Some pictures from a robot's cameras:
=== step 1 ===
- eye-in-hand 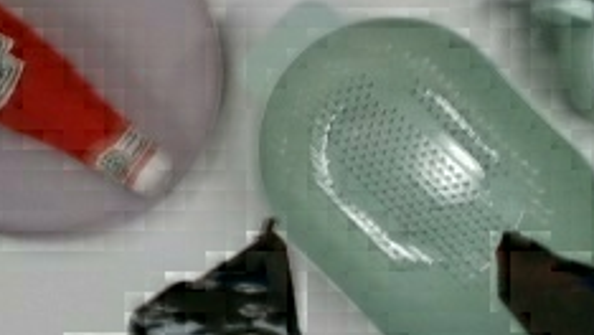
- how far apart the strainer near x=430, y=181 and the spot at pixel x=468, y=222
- 1.5 inches
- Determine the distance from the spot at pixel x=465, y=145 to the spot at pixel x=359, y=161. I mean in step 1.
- 3.0 inches
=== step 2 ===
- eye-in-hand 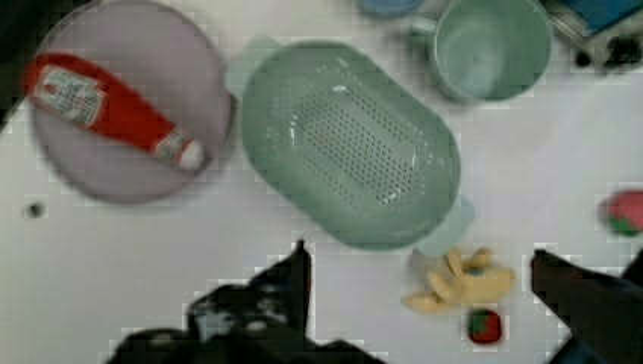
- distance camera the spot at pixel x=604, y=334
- 5.1 inches
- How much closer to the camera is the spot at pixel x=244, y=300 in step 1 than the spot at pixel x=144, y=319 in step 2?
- 17.4 inches
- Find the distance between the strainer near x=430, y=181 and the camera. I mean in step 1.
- 22.1 inches
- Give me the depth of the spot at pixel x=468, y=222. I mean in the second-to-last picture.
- 22.2 inches
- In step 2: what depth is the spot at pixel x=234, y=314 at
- 4.2 inches
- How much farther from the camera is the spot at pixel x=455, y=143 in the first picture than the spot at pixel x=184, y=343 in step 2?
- 18.4 inches
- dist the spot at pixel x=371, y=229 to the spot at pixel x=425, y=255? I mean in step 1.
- 1.6 inches
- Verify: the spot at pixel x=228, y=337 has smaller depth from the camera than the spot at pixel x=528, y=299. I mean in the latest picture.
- yep
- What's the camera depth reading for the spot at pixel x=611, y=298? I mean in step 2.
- 4.9 inches
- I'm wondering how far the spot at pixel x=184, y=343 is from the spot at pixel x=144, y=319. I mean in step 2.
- 20.8 inches
